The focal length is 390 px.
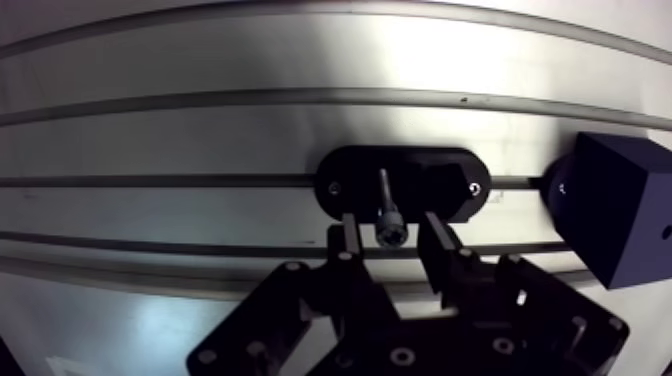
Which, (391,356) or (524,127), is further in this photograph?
(524,127)

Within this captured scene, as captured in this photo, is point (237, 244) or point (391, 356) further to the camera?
point (237, 244)

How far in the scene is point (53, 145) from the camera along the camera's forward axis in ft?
0.708

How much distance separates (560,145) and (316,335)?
21.2 cm

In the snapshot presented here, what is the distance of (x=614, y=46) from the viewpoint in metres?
0.185

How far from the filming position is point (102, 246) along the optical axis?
9.89 inches

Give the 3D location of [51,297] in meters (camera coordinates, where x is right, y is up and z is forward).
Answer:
(-0.228, -0.089, 0.256)

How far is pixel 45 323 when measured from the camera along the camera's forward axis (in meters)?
0.271

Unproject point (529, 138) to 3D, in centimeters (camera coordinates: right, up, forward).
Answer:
(12.7, 3.3, 20.9)

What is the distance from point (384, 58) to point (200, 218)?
0.147 meters

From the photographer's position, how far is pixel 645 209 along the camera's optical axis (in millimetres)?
150

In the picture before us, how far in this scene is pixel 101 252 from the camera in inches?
9.86

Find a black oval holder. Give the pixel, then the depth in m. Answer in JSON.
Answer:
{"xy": [445, 185], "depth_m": 0.202}

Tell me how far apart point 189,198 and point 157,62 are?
86 millimetres

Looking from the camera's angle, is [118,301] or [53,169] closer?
[53,169]

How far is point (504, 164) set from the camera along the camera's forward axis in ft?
0.707

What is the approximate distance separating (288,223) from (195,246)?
0.229 ft

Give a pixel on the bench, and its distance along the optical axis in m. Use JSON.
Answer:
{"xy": [200, 130], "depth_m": 0.212}

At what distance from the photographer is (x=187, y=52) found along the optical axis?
19.3 cm
